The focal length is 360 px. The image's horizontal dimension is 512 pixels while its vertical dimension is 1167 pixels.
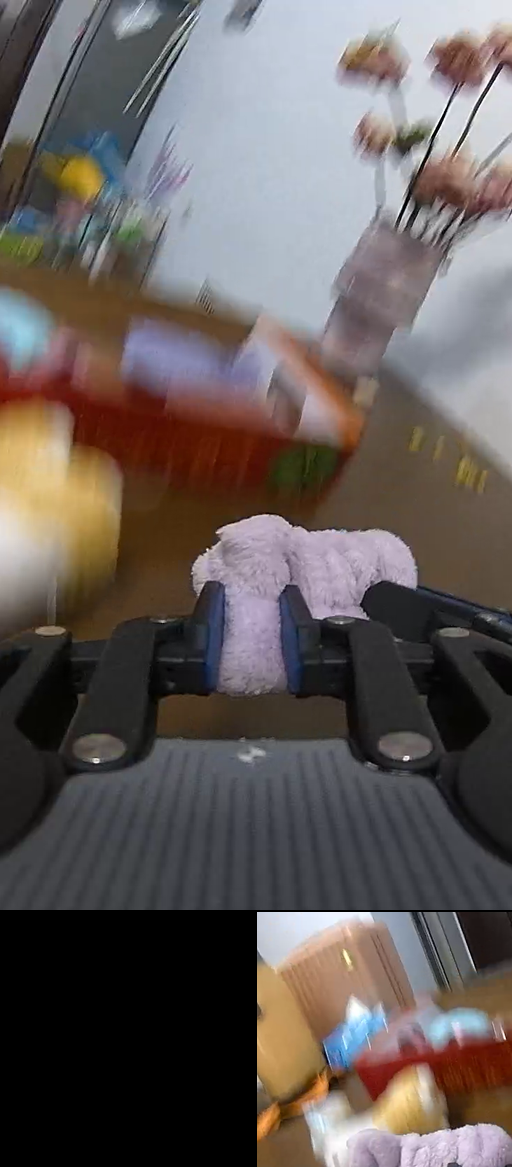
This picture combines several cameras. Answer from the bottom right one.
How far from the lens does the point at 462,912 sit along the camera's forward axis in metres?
4.663

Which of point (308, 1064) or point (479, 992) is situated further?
point (308, 1064)

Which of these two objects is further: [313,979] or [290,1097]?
[313,979]

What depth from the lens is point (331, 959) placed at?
704 millimetres

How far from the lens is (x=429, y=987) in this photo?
142.49 inches

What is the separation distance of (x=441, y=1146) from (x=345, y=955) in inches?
23.03

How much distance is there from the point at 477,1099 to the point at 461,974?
434.6 cm

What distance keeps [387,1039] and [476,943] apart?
4.647 m

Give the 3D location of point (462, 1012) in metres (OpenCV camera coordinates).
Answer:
(0.122, -0.043, 0.562)

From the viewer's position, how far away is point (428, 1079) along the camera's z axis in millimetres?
337

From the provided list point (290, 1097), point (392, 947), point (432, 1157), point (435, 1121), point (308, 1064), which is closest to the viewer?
point (432, 1157)

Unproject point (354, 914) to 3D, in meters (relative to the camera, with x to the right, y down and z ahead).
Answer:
(-0.296, -1.060, 2.943)

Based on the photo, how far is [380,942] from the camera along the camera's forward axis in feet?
2.386

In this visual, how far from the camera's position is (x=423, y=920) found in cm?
391.2

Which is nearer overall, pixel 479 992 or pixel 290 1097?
pixel 479 992

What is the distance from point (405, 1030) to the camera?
0.503m

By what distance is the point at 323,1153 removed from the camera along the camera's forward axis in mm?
348

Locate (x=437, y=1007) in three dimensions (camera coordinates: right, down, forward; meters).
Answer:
(0.086, -0.052, 0.582)

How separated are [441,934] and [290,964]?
3740 mm

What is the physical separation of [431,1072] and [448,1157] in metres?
0.220

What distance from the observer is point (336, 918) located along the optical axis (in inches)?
119.16

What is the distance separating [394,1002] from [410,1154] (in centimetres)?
56.5

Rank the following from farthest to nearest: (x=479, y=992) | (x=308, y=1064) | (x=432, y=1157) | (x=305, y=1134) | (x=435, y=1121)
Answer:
(x=308, y=1064) > (x=479, y=992) > (x=305, y=1134) > (x=435, y=1121) > (x=432, y=1157)
